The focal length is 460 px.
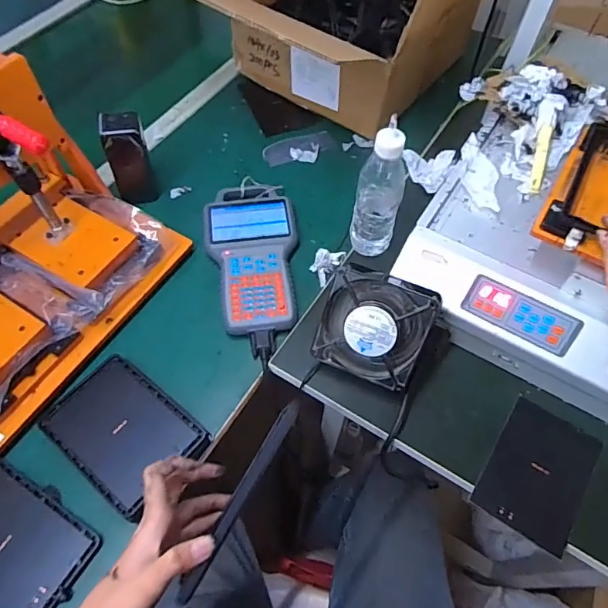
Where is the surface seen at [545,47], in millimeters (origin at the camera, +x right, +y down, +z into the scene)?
(370, -392, 730)

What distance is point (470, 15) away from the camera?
85.4 cm

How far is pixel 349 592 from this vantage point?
0.597 meters

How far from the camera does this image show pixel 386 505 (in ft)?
2.204

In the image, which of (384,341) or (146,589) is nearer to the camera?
(146,589)

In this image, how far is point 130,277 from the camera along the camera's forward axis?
620mm

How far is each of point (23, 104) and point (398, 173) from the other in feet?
1.463

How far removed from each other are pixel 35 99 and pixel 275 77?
1.445 feet

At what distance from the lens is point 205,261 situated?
0.680 metres

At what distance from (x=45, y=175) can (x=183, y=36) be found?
77.6 cm

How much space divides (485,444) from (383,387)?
0.132 metres

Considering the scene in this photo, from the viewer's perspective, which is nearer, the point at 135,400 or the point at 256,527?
the point at 135,400

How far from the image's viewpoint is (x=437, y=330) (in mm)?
566

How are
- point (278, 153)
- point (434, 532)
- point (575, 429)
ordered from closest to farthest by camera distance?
point (575, 429), point (434, 532), point (278, 153)

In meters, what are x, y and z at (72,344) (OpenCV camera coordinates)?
(-0.294, 0.052, 0.578)

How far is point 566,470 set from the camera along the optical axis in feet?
1.703

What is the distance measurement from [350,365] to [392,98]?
0.464 metres

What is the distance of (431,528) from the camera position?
668 millimetres

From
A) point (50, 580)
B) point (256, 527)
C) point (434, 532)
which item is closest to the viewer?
point (50, 580)

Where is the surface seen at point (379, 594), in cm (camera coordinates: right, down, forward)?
(9.8, 38.0, 59.2)

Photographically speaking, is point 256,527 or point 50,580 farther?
point 256,527

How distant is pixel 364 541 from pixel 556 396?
32.7cm

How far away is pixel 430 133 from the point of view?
0.831 m
